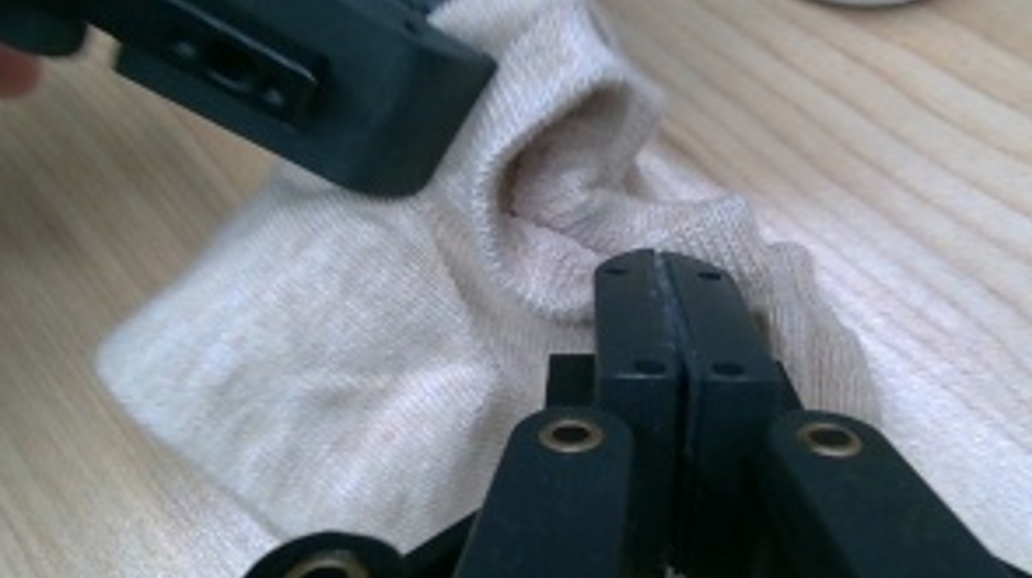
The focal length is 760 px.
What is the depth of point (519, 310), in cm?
9.6
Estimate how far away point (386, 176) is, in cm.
8.7
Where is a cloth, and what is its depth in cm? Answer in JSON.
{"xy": [330, 366], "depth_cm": 9.6}
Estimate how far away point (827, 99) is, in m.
0.15
